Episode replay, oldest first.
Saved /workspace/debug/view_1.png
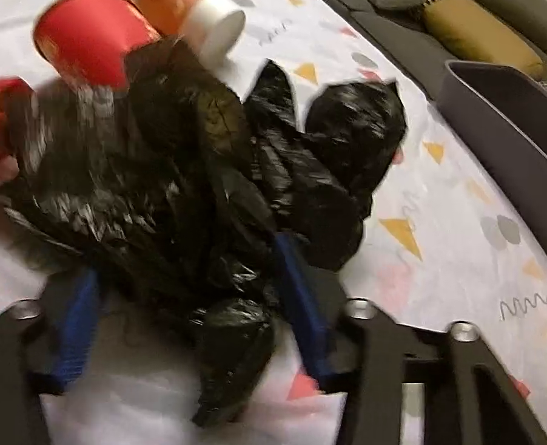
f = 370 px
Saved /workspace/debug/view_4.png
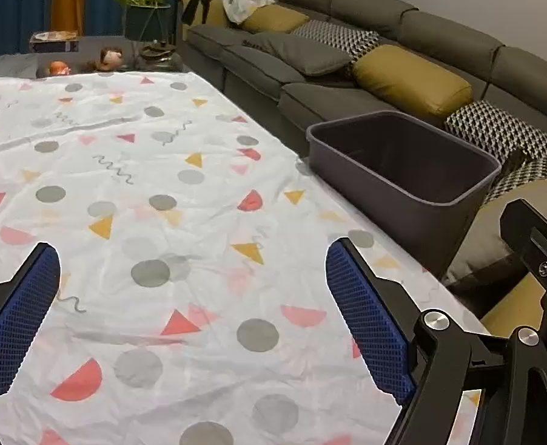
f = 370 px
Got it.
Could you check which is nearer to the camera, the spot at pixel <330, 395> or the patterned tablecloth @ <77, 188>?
The spot at pixel <330, 395>.
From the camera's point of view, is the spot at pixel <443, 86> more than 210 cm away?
Nope.
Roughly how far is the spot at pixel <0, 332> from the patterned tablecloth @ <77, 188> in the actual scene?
33.3 cm.
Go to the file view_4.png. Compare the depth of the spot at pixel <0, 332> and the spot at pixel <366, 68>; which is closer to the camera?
The spot at pixel <0, 332>.
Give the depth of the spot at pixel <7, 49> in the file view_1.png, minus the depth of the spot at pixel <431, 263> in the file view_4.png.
-25.1 cm.
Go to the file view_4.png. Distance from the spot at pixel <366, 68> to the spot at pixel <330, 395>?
189.8 cm.
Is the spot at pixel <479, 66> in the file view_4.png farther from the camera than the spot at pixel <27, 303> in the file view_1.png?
Yep.
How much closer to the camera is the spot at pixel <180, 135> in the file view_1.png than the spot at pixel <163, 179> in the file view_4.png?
29.9 cm.
